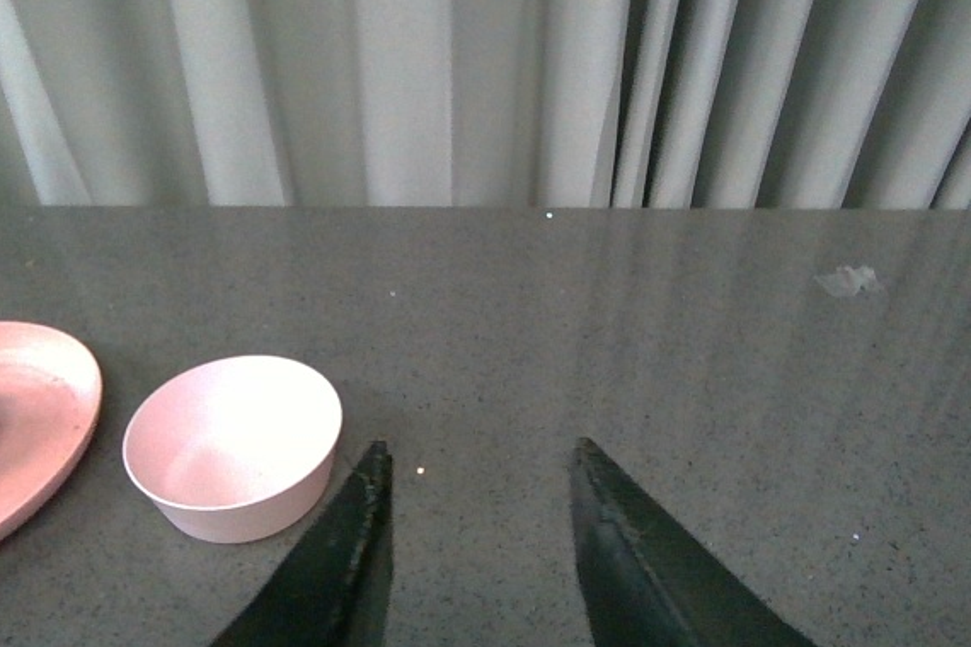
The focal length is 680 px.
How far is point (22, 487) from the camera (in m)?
0.391
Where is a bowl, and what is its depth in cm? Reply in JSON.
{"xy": [230, 443], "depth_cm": 42.1}
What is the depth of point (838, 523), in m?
0.374
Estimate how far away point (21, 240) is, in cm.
65.9
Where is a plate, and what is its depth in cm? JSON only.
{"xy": [34, 375], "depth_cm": 47.8}
